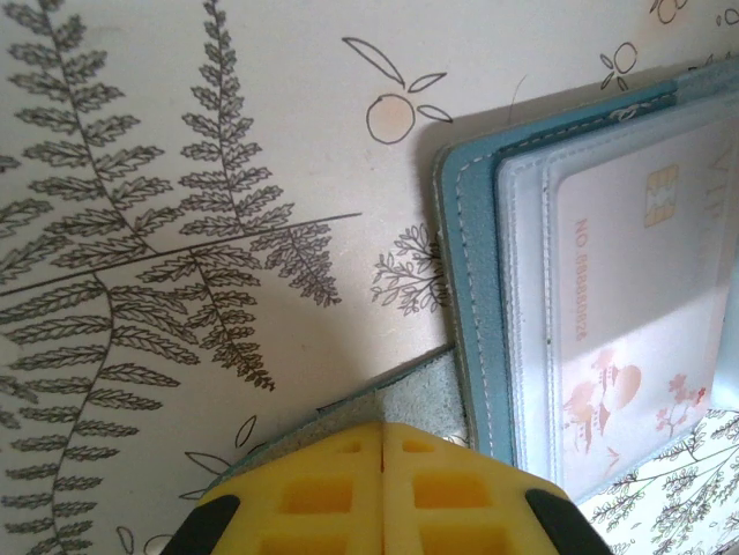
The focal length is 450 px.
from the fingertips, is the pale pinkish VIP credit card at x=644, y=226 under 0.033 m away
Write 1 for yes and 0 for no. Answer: 0
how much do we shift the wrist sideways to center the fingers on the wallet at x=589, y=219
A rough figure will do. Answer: Right 0.04 m.
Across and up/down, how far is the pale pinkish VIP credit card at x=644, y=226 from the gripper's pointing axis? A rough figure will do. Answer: Right 0.05 m / up 0.04 m.
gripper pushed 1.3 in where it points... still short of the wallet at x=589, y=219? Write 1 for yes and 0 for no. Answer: 0
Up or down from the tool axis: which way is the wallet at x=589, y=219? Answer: Up.
